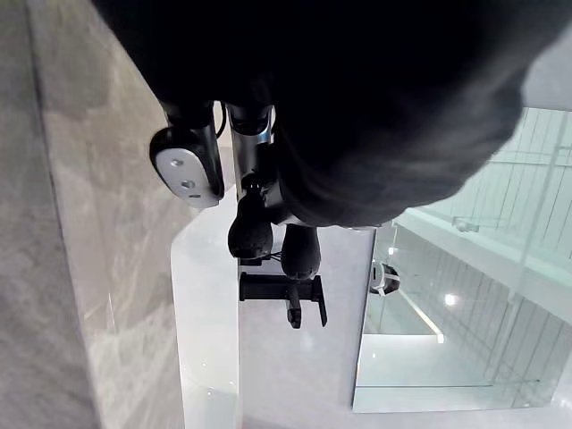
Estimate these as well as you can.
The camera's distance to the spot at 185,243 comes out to 0.148m.
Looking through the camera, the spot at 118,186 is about 0.078m away.
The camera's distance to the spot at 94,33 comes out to 0.071m.
